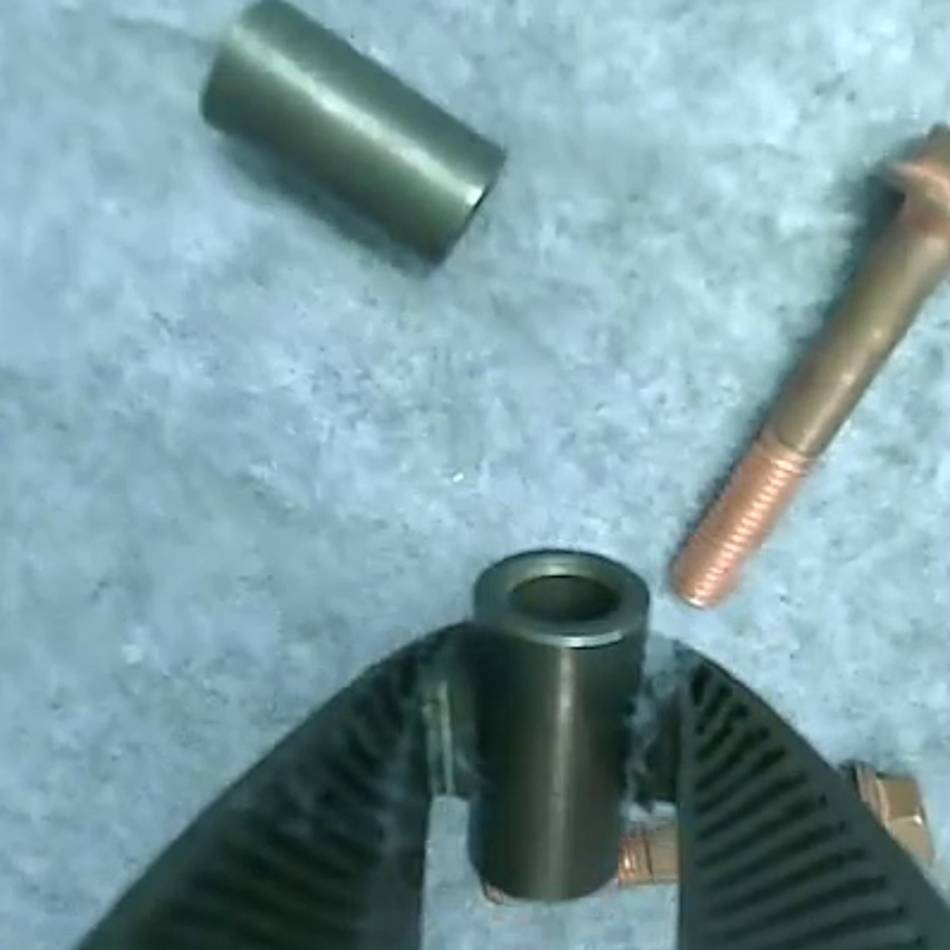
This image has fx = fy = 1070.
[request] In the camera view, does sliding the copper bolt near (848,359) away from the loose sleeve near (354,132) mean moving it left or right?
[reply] right
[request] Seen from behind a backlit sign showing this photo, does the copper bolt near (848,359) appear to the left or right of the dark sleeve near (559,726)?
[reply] left
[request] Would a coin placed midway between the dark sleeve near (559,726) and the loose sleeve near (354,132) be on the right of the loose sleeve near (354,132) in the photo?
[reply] yes
